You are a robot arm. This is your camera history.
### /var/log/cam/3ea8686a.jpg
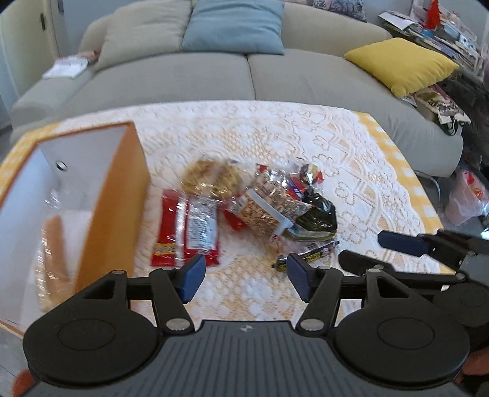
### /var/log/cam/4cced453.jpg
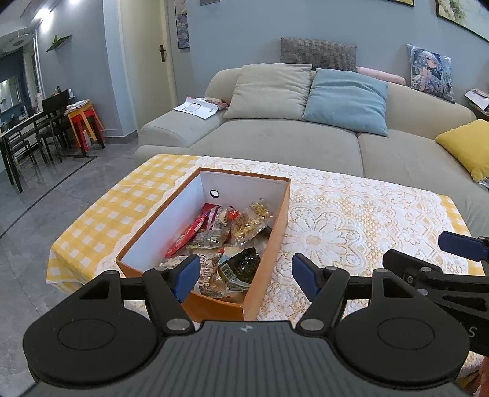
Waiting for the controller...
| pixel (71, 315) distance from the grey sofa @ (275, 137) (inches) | 37.6 |
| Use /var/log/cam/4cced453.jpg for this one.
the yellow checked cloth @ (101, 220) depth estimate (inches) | 22.3 |
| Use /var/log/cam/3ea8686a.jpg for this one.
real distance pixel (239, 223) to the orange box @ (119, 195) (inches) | 6.3 |
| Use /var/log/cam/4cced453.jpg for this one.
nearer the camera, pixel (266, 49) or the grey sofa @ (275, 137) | grey sofa @ (275, 137) |
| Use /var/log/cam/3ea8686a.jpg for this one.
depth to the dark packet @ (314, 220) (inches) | 12.2 |
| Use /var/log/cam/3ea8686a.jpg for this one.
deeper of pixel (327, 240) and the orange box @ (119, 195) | pixel (327, 240) |
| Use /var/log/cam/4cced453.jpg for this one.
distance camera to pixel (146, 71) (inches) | 90.0 |
